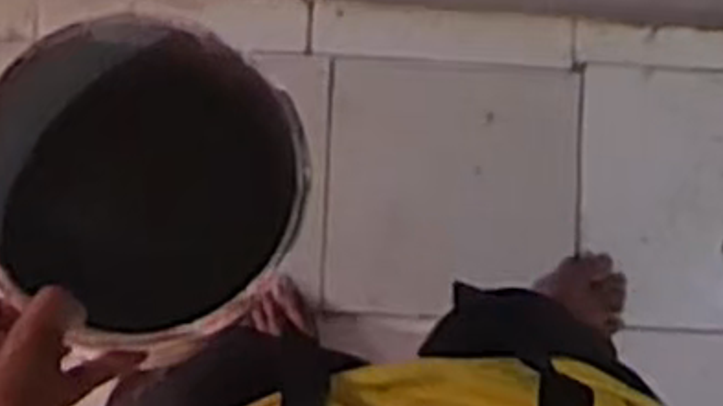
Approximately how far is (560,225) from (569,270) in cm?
5.7

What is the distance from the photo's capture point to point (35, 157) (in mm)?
823

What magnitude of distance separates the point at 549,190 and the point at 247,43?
40.6cm

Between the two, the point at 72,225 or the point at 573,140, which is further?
the point at 573,140

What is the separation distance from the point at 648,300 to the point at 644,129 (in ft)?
0.685

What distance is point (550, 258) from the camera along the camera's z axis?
156.9 centimetres

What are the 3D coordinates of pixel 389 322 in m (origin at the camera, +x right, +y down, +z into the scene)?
(0.033, 0.144, 1.566)

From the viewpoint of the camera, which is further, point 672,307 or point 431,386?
point 672,307

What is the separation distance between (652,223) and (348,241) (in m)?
0.373

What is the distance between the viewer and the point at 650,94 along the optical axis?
158.3 cm

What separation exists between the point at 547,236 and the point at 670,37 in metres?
0.288

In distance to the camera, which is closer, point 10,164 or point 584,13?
point 10,164

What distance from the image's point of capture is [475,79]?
1565 millimetres

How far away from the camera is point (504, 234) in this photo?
1572 mm

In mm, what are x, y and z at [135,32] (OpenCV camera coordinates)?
(-127, -96, 726)

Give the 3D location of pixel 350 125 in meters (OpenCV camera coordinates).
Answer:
(-0.013, -0.093, 1.567)

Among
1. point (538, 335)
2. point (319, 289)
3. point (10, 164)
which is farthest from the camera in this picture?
point (319, 289)

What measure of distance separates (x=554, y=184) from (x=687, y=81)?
0.207 metres

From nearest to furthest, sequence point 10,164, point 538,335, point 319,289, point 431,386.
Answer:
point 431,386, point 10,164, point 538,335, point 319,289

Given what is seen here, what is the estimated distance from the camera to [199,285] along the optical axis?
34.68 inches

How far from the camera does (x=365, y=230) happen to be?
156.7 centimetres

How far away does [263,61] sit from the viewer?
154.1cm

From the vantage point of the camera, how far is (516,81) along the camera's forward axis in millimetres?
1570
